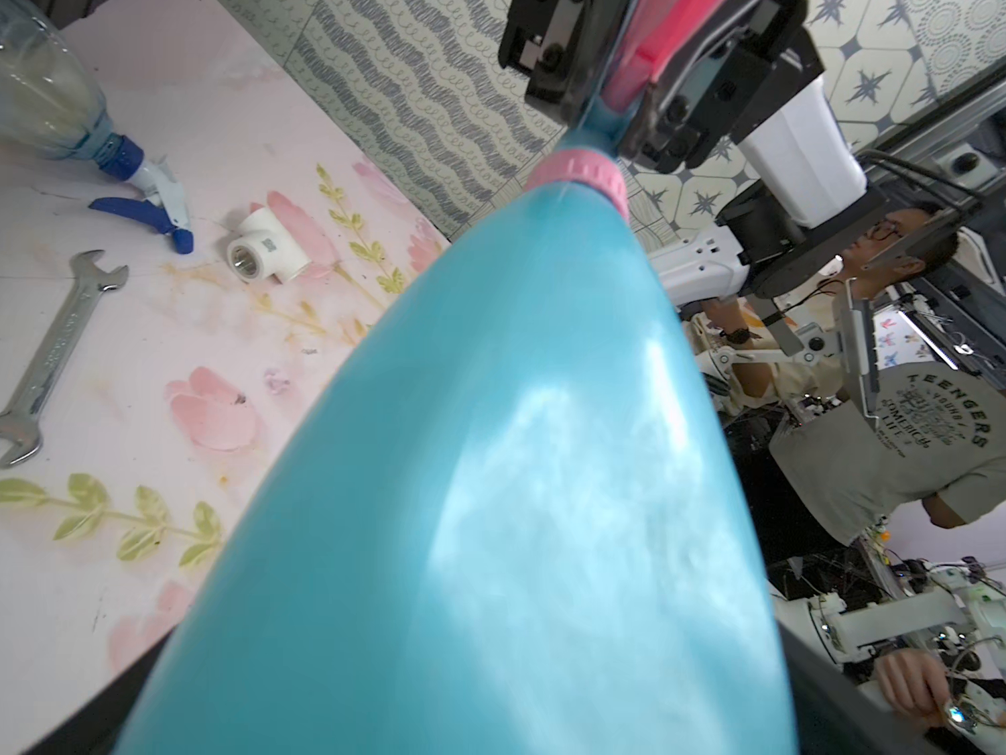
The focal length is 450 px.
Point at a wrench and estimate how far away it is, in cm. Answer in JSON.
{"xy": [13, 424], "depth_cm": 24.9}
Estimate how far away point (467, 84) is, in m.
0.67
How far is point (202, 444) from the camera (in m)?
0.32
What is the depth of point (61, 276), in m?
0.30
